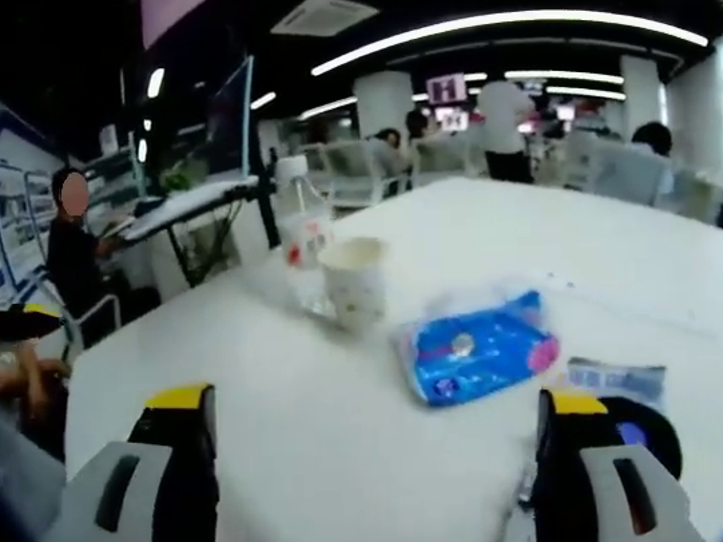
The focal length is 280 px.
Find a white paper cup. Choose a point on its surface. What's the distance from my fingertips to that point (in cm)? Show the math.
Where the fingertips would meet: pixel (396, 381), depth ≈ 12.8 cm
White paper cup: pixel (361, 288), depth ≈ 25.3 cm
Ahead = object depth - fingertip depth = 25.3 - 12.8 = 12.5 cm
Right of the fingertips ≈ -2.2 cm
Down from the fingertips ≈ -3.5 cm
Distance = √(ahead² + right² + down²) = √(12.5² + (-2.2)² + (-3.5)²) = 13.2 cm
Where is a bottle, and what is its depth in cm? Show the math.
Pixel: (304, 217)
Edge pixels: (281, 236), (331, 228)
Apparent span = √((331 - 281)² + (236 - 228)²) = 51 px
Real span ≈ 5.4 cm
Distance = focal length · real span / apparent span = 280 · 5.4 / 51 = 29.6 cm
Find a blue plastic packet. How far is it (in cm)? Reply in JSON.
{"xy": [468, 355], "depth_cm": 21.7}
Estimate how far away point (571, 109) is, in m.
3.600
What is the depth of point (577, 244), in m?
0.385
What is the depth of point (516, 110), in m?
2.014
